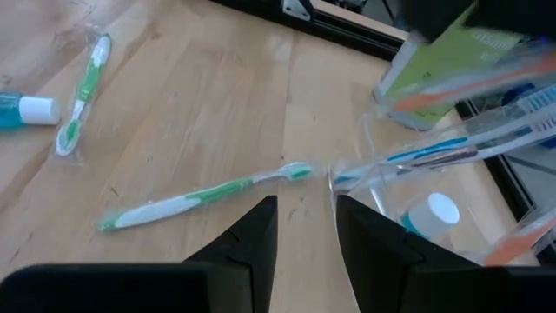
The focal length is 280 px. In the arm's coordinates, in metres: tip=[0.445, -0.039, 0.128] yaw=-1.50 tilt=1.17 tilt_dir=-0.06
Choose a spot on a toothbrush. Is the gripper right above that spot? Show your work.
Toothbrush: at (159, 209)
Spot straight below the gripper: (242, 308)
Error right in the image ≈ -0.072 m
Error up in the image ≈ 0.059 m
Image right, in the arm's axes = (cos(yaw), sin(yaw)) = (cos(-1.50), sin(-1.50)) = (0.071, -0.997)
Image up, in the arm's axes = (-sin(yaw), cos(yaw)) = (0.997, 0.071)
Move = error right × image right + error up × image up = -0.072 × (0.071, -0.997) + 0.059 × (0.997, 0.071) = (0.054, 0.076) m
Goal = tip + move = (0.445, -0.039) + (0.054, 0.076) = (0.499, 0.037) m
Distance to move = √(0.054² + 0.076²) = 0.093 m
Lined up (within 0.02 m)? 0.093 ≥ 0.02, so no
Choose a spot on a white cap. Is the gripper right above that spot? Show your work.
White cap: at (39, 109)
Spot straight below the gripper: (242, 308)
Error right in the image ≈ -0.184 m
Error up in the image ≈ 0.121 m
Image right, in the arm's axes = (cos(yaw), sin(yaw)) = (cos(-1.50), sin(-1.50)) = (0.071, -0.997)
Image up, in the arm's axes = (-sin(yaw), cos(yaw)) = (0.997, 0.071)
Move = error right × image right + error up × image up = -0.184 × (0.071, -0.997) + 0.121 × (0.997, 0.071) = (0.108, 0.192) m
Goal = tip + move = (0.445, -0.039) + (0.108, 0.192) = (0.553, 0.153) m
Distance to move = √(0.108² + 0.192²) = 0.220 m
Lined up (within 0.02 m)? 0.220 ≥ 0.02, so no
